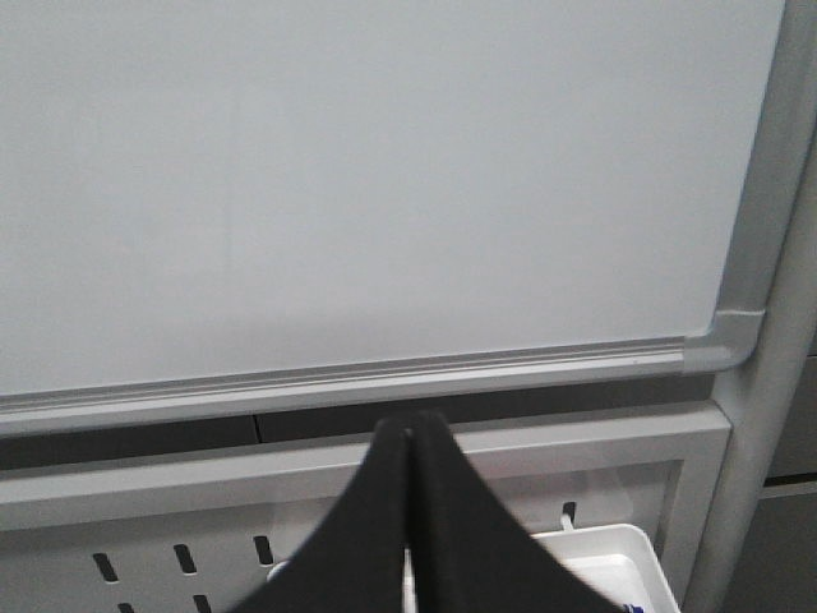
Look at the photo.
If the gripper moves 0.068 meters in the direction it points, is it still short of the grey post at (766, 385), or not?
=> Yes
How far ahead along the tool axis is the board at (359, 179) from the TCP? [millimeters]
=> About 123 millimeters along the axis.
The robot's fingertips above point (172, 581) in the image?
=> Yes.
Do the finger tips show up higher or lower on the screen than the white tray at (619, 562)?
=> In the picture, the finger tips appear higher than the white tray at (619, 562).
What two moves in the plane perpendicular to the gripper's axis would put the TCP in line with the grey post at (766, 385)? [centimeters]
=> The in-plane displacement from the gripper axis to the grey post at (766, 385) amounts to 15.5 centimeters right and 6.3 centimeters down.
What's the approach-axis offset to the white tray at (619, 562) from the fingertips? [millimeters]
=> Roughly 157 millimeters.
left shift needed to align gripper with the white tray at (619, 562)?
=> No
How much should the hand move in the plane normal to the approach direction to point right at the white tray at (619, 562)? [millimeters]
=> It's 109 millimeters right and 175 millimeters down in the gripper's frame.
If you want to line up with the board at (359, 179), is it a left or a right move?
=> The answer is left.
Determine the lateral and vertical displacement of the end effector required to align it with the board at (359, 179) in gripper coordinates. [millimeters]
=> The sideways and vertical offset from the gripper's axis to the board at (359, 179) is 18 millimeters left and 31 millimeters up.
